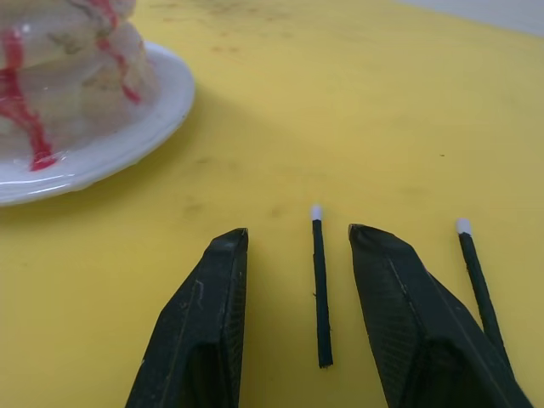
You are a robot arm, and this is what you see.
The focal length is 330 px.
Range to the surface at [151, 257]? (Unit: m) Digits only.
0.101
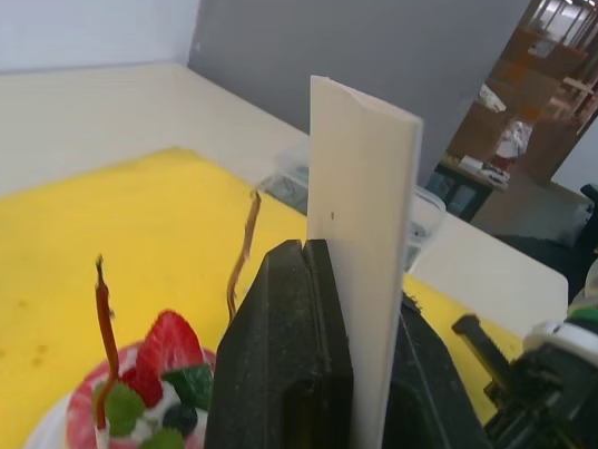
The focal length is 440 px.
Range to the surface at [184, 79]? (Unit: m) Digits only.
0.818
